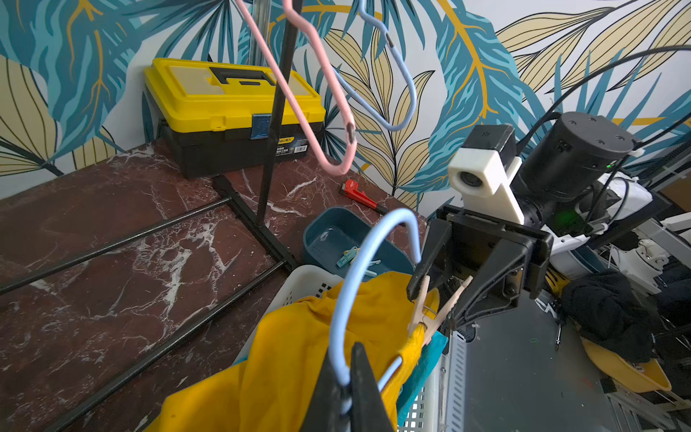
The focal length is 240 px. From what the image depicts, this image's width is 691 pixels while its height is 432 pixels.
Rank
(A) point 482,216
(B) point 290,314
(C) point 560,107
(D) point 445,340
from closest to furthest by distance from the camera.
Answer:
(A) point 482,216, (B) point 290,314, (D) point 445,340, (C) point 560,107

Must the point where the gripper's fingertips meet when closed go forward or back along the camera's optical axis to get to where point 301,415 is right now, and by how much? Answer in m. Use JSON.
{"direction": "forward", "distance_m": 0.140}

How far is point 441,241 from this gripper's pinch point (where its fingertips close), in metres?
0.17

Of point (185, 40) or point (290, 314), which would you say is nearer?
point (290, 314)

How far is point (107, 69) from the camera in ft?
1.47

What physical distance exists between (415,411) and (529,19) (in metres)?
0.70

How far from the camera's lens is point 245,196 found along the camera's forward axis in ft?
1.88

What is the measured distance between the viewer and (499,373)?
522mm

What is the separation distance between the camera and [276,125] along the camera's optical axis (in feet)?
1.15

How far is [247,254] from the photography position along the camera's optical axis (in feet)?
1.59

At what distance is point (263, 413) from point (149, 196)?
452 mm

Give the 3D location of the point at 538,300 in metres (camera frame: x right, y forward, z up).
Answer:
(0.574, 0.716, -0.238)

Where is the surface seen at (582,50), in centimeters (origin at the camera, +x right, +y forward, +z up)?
(47.2, 48.0, 30.6)

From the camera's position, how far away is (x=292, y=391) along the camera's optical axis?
251 mm

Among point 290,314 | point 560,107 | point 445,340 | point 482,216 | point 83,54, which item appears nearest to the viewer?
point 482,216

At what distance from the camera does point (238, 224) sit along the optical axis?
0.52 meters

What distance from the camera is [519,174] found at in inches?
10.06

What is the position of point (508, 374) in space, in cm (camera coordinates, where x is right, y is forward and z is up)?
(35.9, 53.0, -32.7)

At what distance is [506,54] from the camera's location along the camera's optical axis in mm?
526

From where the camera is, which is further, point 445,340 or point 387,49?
point 387,49

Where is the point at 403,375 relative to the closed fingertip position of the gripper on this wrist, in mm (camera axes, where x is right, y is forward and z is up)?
(34, 48, -39)

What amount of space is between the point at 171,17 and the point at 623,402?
4.350 ft

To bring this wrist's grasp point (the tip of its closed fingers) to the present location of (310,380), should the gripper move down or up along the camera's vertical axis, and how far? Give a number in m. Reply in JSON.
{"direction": "down", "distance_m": 0.117}

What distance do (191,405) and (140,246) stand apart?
0.31 m

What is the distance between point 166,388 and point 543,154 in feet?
1.70

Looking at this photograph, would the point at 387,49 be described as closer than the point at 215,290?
No

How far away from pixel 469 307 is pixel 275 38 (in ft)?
2.71
